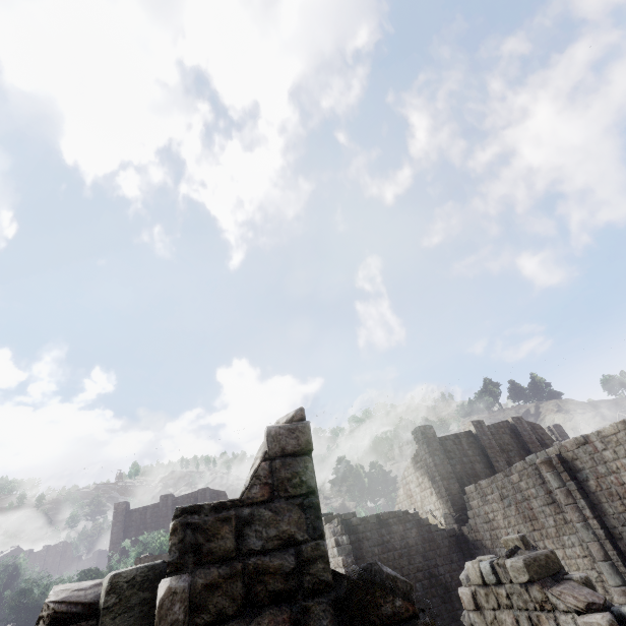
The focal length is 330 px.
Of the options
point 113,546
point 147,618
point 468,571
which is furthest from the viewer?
point 113,546

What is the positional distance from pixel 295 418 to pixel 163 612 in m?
1.79

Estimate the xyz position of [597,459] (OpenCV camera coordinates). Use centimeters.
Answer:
(1188, 623, 1355)

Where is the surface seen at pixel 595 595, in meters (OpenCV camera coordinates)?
(4.57, 4.61, 5.25)

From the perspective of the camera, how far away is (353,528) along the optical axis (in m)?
20.4

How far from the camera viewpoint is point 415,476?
2655 cm

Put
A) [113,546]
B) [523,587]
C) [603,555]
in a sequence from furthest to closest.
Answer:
[113,546] → [603,555] → [523,587]

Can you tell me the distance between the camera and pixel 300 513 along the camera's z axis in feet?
9.71

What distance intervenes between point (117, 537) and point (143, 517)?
2830 millimetres

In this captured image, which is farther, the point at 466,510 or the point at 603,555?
the point at 466,510

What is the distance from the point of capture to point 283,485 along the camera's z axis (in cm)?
308

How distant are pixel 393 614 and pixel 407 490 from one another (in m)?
28.8

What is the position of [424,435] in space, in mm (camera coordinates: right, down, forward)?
(8666, 9693, 25243)

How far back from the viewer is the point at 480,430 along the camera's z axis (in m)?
26.6

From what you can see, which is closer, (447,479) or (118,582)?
(118,582)

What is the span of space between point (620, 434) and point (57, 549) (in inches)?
4463

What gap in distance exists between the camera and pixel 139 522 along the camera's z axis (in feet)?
121

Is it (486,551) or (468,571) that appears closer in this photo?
(468,571)

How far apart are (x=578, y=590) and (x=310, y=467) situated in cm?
580

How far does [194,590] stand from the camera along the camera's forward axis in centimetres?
247

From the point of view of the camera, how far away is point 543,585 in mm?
5759

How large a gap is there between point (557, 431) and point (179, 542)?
142 feet

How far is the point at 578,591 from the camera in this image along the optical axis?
5.35 metres
